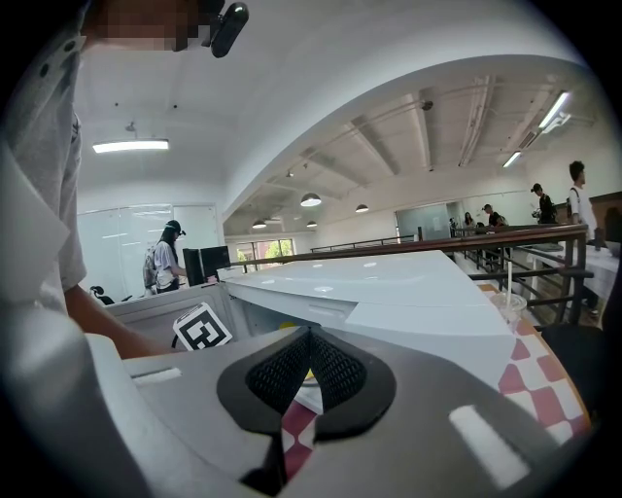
What's the distance to point [297, 199] from the camera position (cm)? Roughly is fine. Write numbers in words. Five hundred thirty-six centimetres.
Depth estimate for point [374, 155], please. I need it in cm. Roughly is fine. Write numbers in words. Three hundred sixty-six centimetres.
Any idea how far point [384, 136] is from point [307, 143] (cm)? Roughly is fine. Write numbers in words. Three hundred fourteen centimetres.
How much larger is the depth of point [430, 155] than that of point [204, 176] (cm)? Roughly is fine. Write numbers in words. Sixty-one centimetres.
Does the camera see point [384, 136] at a greater distance than point [307, 143]? Reply YES or NO. YES.
Work out how far point [193, 276] is from the camera's viewpoint. I need it in cm. Roughly is fine. Write numbers in words. One hundred twenty-two centimetres.
